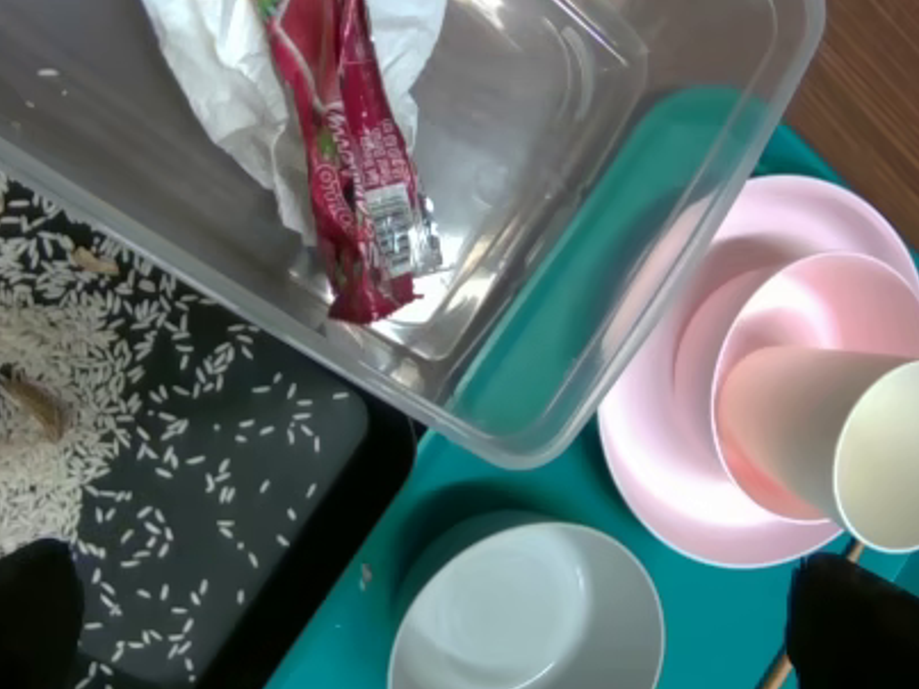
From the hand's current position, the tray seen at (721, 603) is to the right.
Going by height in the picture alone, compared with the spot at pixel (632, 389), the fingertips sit lower.
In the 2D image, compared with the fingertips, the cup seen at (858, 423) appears higher.
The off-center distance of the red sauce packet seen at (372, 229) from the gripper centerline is 2.4 cm left.
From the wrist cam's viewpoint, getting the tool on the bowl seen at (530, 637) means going down.
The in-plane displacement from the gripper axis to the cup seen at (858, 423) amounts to 15.4 cm right and 8.0 cm down.
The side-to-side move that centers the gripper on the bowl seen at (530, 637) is 4.3 cm right.
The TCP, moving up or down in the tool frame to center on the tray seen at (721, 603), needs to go 22.6 cm down.
